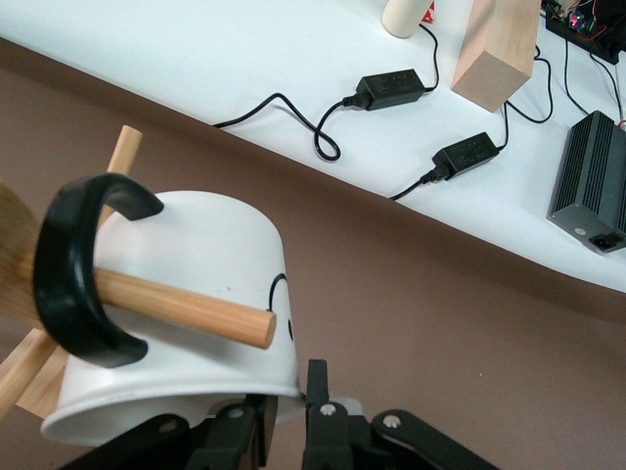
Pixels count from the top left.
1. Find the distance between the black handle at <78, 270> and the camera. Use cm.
Around 9.3 cm
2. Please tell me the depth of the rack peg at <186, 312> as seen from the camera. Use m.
Around 0.100 m
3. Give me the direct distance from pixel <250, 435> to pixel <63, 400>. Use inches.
Around 2.2 in
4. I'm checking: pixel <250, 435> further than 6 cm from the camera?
Yes
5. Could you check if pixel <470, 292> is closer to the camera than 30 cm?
No
